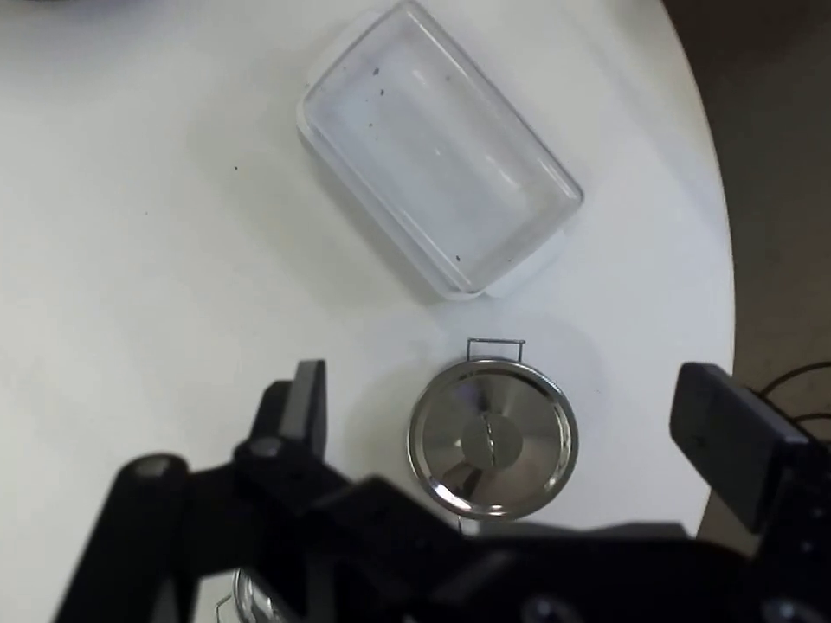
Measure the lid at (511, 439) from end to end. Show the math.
Actual size ≈ 9.8 cm
Opposite edges: (409, 439), (576, 439)
Size in pixels = 576 - 409 = 167 px
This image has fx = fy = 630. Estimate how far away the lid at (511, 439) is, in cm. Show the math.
Distance = focal length · actual size / size in pixels = 630 · 9.8 / 167 = 37.0 cm
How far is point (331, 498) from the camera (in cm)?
9.5
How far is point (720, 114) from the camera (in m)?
1.118
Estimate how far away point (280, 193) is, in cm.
40.9
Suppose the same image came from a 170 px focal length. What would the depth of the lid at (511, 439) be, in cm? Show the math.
Distance = focal length · actual size / size in pixels = 170 · 9.8 / 167 = 10.0 cm
